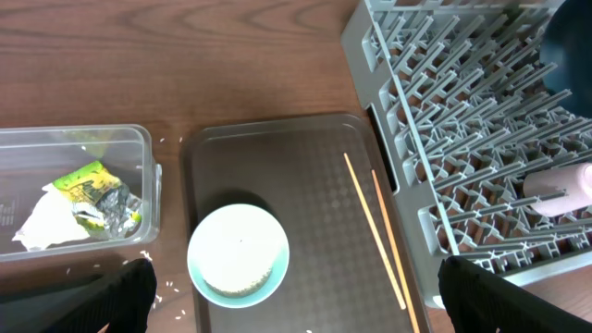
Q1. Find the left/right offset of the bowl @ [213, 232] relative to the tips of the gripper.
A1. left: 4.2in

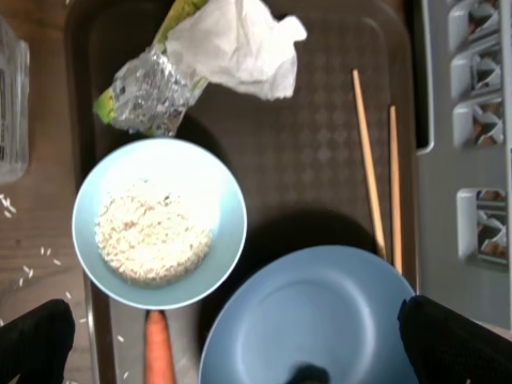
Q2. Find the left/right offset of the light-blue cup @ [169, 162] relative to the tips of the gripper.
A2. left: 2.0in

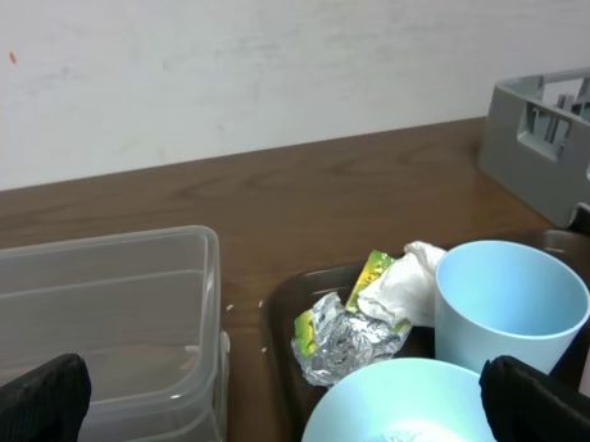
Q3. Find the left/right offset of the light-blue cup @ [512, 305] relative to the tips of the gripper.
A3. right: 5.4in

